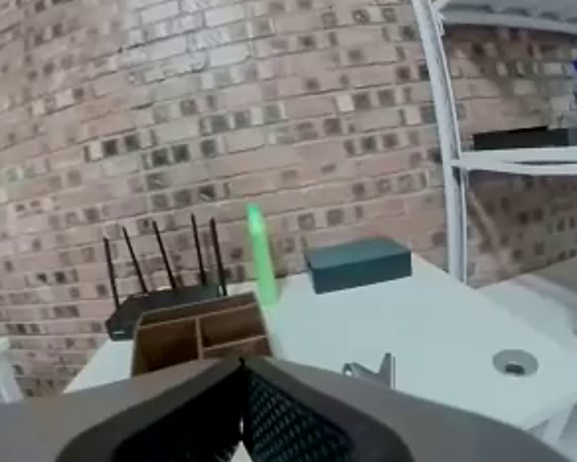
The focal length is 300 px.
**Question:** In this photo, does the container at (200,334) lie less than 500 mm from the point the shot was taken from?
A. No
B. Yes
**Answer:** B. Yes

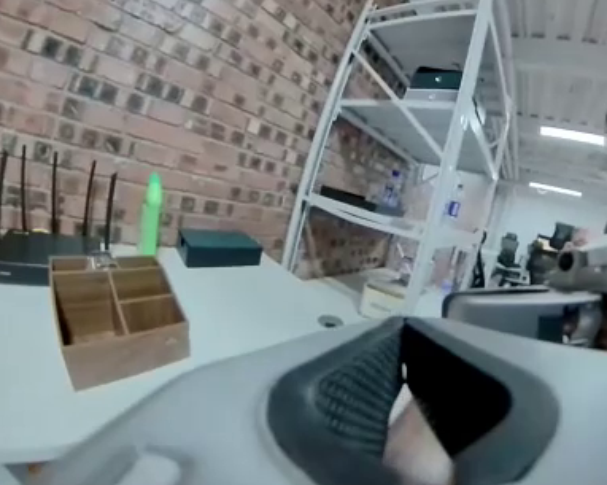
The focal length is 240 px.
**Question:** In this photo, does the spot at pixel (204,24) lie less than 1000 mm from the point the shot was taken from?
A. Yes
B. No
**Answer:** A. Yes

